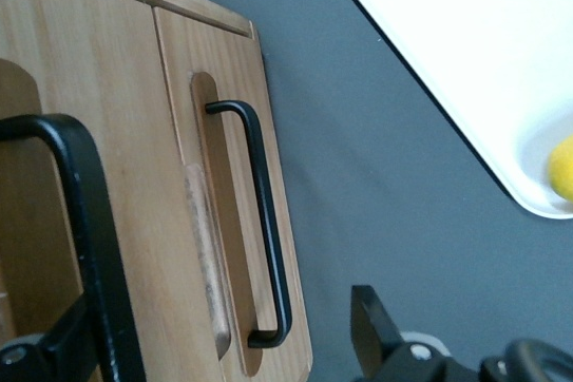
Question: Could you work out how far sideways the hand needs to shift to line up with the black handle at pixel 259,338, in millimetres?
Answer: Looks like 13 mm right.

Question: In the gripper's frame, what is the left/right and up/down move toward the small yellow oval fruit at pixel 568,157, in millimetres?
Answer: Aligning the claw with the small yellow oval fruit at pixel 568,157 in the gripper frame takes 222 mm right and 35 mm up.

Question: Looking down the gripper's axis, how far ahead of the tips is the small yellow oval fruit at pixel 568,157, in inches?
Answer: The small yellow oval fruit at pixel 568,157 is 4.9 in ahead.

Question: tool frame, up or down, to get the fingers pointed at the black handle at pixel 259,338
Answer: In the gripper's own frame, pointing straight at the black handle at pixel 259,338 requires the gripper to move down.

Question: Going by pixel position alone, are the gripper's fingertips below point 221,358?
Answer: No.

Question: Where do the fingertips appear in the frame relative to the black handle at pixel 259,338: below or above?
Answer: The fingertips appear above the black handle at pixel 259,338 in the frame.

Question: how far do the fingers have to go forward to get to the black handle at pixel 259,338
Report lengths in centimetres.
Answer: 11.1 cm in the pointing direction.

